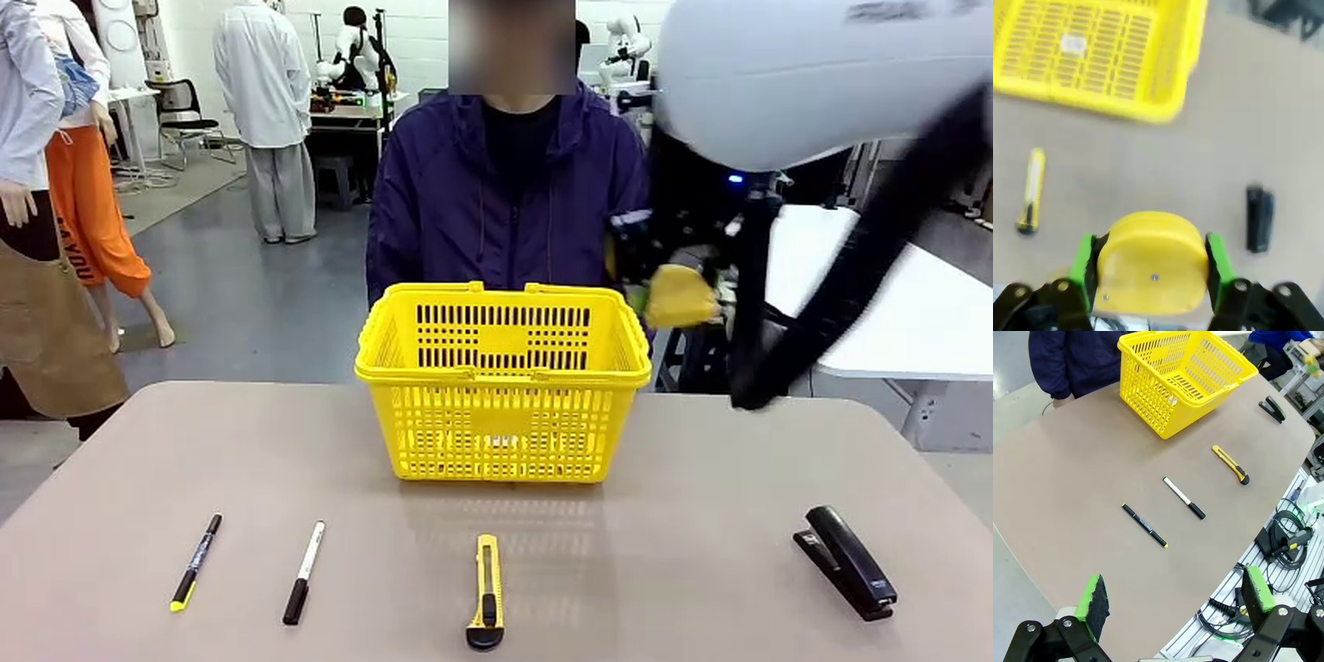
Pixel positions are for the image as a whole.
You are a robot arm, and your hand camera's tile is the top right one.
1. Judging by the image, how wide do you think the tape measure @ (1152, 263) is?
4.9 centimeters
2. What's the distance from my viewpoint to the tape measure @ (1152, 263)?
12.2 centimeters
